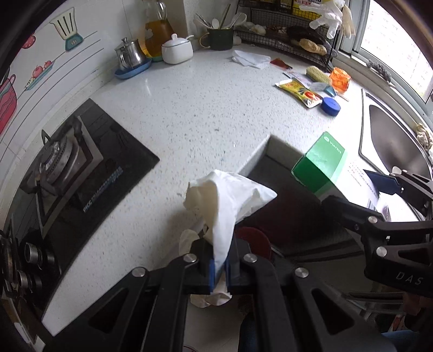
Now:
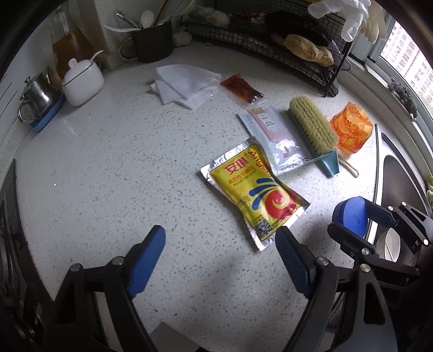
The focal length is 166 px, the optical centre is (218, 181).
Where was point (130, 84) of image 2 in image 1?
[214, 58]
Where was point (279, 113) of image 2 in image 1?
[301, 74]
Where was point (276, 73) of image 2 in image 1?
[296, 61]
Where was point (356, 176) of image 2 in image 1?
[348, 100]
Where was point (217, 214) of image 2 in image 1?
[286, 97]
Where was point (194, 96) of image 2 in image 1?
[259, 64]
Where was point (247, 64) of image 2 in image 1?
[279, 56]
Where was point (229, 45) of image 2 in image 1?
[266, 46]
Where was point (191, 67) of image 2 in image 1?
[252, 53]
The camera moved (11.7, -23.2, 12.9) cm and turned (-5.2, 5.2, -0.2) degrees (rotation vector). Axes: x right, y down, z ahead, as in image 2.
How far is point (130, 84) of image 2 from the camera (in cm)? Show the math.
Same point in image 1: (214, 58)
Lens distortion: too large to triangulate
Depth: about 23.6 cm
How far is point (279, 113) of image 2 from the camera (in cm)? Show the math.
Same point in image 1: (301, 74)
Lens distortion: too large to triangulate
Depth: about 21.0 cm
